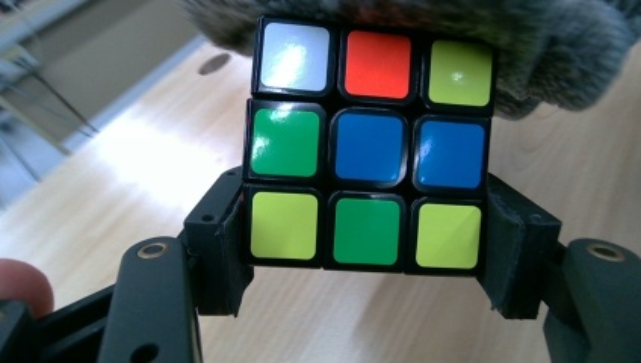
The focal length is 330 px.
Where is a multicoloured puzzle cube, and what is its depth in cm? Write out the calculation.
Pixel: (371, 106)
Edges: (246, 140), (488, 154)
Apparent span = √((488 − 246)² + (154 − 140)²) = 242 px
True span ≈ 6.1 cm
Depth = focal length × true span ÷ apparent span = 330 × 6.1 ÷ 242 = 8.3 cm
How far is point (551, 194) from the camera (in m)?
0.171
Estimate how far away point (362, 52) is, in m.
0.080
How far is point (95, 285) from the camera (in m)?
0.245
